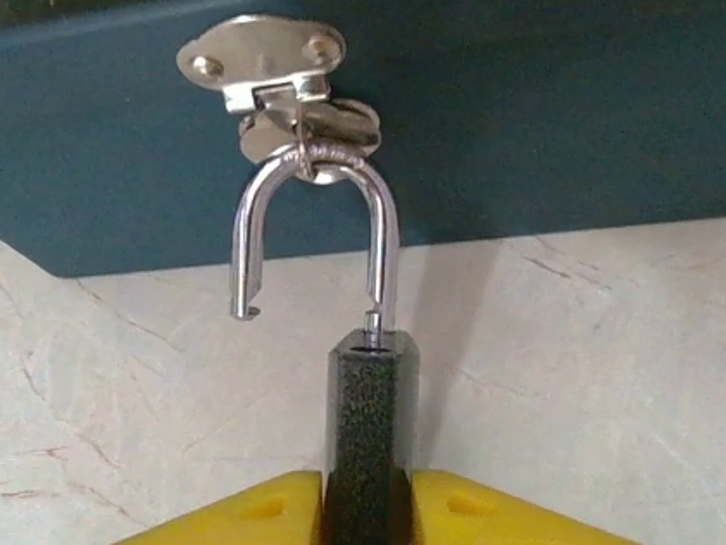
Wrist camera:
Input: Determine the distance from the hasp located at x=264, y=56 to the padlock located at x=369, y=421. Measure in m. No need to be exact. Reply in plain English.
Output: As the crow flies, the hasp located at x=264, y=56 to the padlock located at x=369, y=421 is 0.05 m.
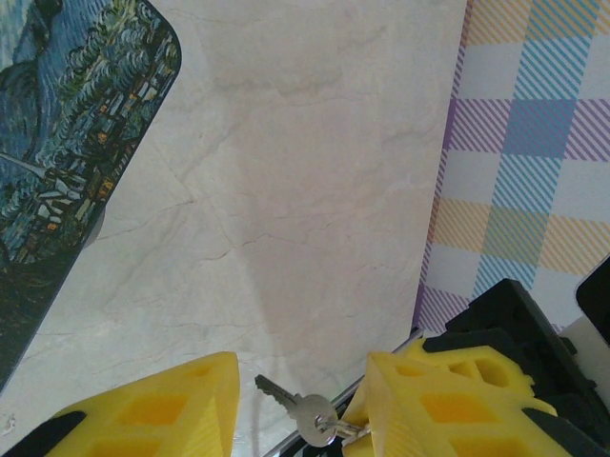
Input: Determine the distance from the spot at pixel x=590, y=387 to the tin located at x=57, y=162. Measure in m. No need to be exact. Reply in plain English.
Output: As the crow flies, the spot at pixel x=590, y=387 to the tin located at x=57, y=162 is 0.21 m.
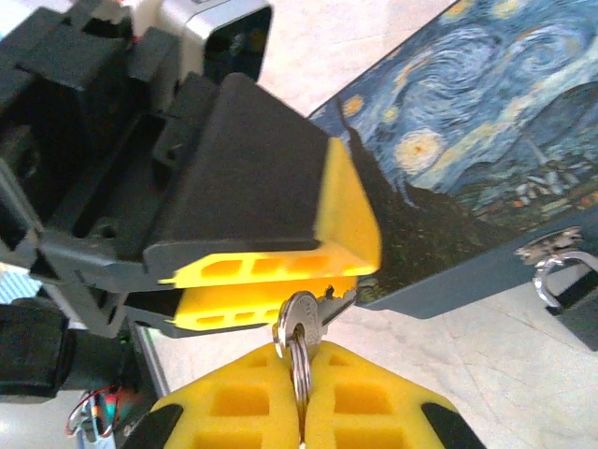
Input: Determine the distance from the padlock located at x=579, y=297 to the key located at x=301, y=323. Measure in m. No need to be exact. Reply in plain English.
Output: As the crow flies, the padlock located at x=579, y=297 to the key located at x=301, y=323 is 0.14 m.
